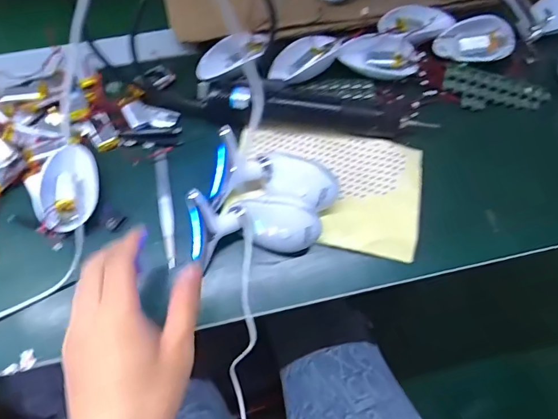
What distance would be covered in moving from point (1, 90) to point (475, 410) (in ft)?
3.946

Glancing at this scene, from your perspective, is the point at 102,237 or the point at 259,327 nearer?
the point at 102,237

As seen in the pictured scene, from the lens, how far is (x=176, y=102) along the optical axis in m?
0.420

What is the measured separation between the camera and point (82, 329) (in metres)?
0.247

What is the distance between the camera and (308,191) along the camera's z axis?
1.267 ft

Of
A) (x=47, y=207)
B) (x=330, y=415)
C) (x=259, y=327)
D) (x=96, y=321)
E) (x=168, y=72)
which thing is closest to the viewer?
(x=96, y=321)

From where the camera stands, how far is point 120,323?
24.2cm

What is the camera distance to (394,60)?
46.0 centimetres

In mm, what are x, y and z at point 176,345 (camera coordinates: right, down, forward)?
(-67, 88, 261)

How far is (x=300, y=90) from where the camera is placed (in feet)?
1.498

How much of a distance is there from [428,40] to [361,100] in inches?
4.19

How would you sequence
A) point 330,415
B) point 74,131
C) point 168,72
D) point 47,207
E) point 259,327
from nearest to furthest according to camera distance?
point 47,207
point 74,131
point 168,72
point 330,415
point 259,327

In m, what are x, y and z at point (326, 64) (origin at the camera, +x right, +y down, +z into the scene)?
(0.050, -0.157, 0.456)

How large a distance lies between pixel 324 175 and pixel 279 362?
14.25 inches

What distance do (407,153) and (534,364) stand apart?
3.133 ft

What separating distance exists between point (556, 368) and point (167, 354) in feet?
3.903

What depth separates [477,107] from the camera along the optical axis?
1.550ft

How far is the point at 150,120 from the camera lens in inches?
16.70

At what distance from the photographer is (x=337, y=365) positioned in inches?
20.70

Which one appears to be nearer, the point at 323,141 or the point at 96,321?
the point at 96,321

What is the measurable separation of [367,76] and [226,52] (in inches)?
6.08

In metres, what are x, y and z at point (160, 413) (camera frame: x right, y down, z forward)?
(-0.073, 0.124, 0.244)

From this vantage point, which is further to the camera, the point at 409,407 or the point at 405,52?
the point at 409,407
